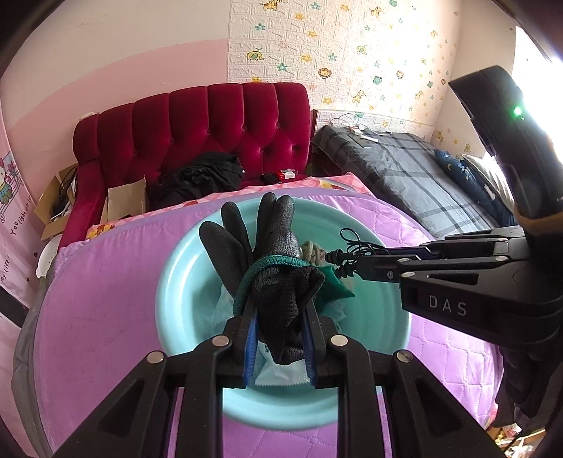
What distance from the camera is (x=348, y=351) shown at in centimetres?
7.1

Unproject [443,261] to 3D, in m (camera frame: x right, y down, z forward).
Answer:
(0.086, 0.009, 0.088)

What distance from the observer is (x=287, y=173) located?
1.11 m

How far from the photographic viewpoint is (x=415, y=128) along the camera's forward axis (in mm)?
1465

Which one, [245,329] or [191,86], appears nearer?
[245,329]

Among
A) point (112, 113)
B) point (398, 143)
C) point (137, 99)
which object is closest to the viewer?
point (112, 113)

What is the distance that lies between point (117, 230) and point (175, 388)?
1.279ft

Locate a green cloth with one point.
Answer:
(333,282)

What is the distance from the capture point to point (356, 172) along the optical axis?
1031 millimetres

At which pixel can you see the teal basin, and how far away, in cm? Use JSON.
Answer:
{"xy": [186, 317], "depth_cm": 20.4}

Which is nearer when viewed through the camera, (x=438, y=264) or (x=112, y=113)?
(x=438, y=264)

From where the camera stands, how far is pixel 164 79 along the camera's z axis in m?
0.70

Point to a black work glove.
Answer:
(266, 251)

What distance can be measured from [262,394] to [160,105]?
1.07 metres

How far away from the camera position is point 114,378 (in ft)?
0.60

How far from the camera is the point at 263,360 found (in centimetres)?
21.5

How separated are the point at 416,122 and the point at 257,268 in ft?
7.07

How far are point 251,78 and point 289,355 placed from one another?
120.8cm

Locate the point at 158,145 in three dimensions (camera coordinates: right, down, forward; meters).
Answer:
(-0.539, -0.444, 0.800)

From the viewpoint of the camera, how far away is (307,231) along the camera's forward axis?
296 millimetres
